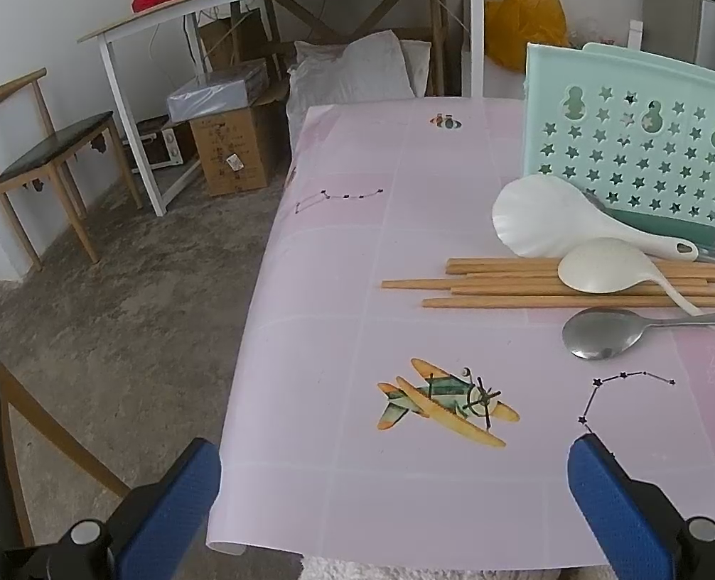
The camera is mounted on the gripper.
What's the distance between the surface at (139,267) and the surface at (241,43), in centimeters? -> 113.1 cm
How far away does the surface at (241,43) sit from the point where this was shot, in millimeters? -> 1695 mm
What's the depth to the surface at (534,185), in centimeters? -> 28.8 cm
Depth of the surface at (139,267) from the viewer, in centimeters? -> 124.6 cm
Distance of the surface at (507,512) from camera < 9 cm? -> Nope
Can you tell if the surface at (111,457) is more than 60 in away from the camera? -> Nope
